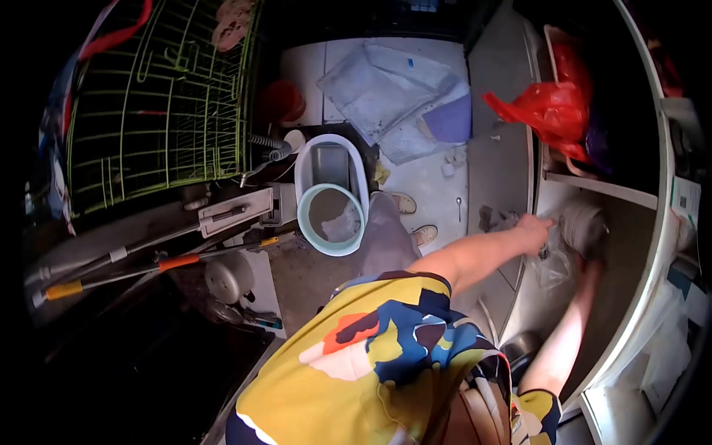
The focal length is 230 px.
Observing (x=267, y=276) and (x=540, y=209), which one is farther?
(x=267, y=276)

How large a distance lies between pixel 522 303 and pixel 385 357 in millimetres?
572

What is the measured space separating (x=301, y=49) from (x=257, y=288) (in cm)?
157.6

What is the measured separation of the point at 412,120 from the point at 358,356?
1.148m

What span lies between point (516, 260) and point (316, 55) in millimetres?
1399

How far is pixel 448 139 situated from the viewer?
1044mm

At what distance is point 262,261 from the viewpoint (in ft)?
4.292

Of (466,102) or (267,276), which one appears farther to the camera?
(267,276)

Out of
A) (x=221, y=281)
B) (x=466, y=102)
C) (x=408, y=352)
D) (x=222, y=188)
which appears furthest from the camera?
(x=221, y=281)

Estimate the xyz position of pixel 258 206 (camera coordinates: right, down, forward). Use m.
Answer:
(-0.484, -0.115, 0.912)

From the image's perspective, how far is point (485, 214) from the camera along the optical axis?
0.621m

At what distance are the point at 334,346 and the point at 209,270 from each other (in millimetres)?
1443

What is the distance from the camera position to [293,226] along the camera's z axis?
117.8 cm

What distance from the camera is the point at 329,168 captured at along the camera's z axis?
1.105 meters

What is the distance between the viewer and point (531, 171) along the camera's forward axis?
0.451 meters

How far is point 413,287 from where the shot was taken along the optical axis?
0.228 metres

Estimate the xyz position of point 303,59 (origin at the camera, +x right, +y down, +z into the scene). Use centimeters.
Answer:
(-38.7, -102.6, 102.5)

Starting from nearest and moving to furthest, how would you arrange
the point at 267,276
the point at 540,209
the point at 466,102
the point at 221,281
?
the point at 540,209 < the point at 466,102 < the point at 221,281 < the point at 267,276

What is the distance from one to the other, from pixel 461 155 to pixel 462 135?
0.376ft

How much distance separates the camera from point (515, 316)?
21.17 inches

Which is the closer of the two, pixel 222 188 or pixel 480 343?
pixel 480 343

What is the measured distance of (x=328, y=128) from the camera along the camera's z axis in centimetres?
111.8

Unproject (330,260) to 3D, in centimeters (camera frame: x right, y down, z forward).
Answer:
(-23.2, 16.8, 135.2)
